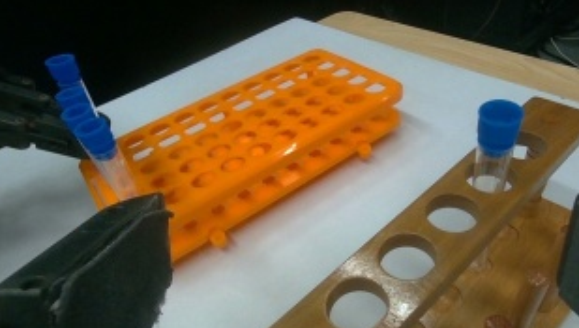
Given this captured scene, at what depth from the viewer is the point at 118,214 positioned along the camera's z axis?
0.08 m

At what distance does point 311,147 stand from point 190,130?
0.420 feet

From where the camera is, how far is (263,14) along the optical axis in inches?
55.20

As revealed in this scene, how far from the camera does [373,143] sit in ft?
1.17

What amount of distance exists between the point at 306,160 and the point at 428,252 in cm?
16.9

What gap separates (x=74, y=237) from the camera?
72 millimetres

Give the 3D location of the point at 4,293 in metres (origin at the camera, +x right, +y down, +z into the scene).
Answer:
(-0.039, 0.018, 0.058)

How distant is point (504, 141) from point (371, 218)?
0.15 metres

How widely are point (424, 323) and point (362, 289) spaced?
73 millimetres

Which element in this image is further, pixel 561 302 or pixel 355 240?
pixel 355 240

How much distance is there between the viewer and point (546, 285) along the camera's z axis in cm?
15.0

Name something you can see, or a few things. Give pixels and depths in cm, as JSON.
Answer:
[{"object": "orange rack", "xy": [282, 132], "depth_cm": 31.1}, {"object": "wooden rack", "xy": [431, 253], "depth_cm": 15.9}]

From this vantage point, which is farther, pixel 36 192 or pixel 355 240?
pixel 36 192

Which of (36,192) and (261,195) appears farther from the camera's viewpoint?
(36,192)

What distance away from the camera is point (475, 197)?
0.17 metres

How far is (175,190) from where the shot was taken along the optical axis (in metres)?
0.28

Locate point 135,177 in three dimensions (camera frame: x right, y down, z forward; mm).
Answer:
(-109, 10, 299)

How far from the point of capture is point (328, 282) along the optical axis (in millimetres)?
155
